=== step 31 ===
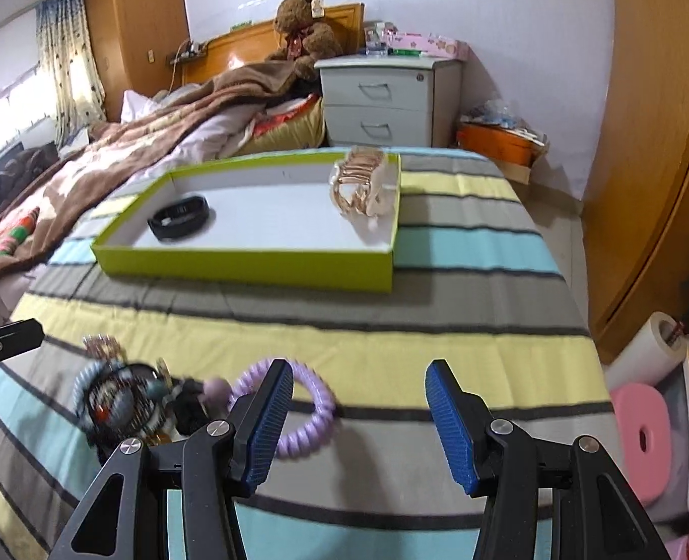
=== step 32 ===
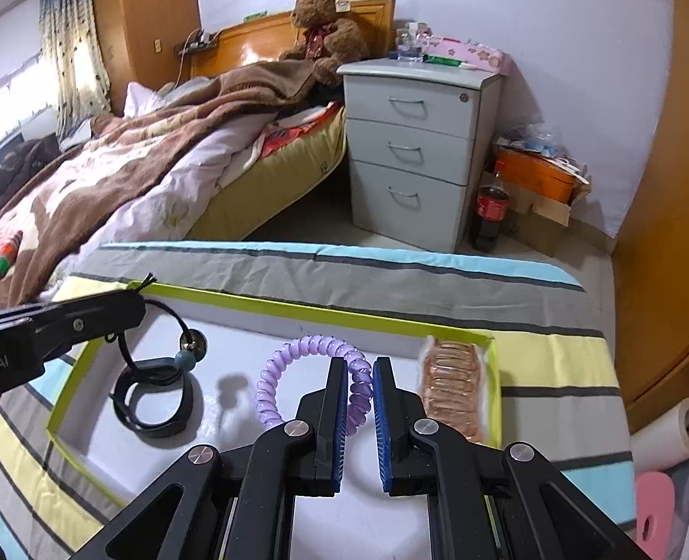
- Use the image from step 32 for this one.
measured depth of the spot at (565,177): 77 cm.
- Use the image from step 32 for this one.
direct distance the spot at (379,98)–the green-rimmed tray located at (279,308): 76 cm.
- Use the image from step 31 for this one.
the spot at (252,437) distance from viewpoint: 7 cm.
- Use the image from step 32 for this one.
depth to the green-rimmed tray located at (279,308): 19 cm.
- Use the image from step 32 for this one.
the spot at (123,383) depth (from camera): 17 cm.
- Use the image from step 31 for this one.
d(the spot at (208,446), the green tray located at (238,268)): 14 cm.
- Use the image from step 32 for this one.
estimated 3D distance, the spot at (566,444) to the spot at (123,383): 30 cm.
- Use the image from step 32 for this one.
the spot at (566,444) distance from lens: 13 cm.
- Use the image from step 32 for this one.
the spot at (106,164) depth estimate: 76 cm.
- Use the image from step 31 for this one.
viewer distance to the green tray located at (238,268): 20 cm.
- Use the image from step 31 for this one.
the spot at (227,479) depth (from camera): 6 cm.
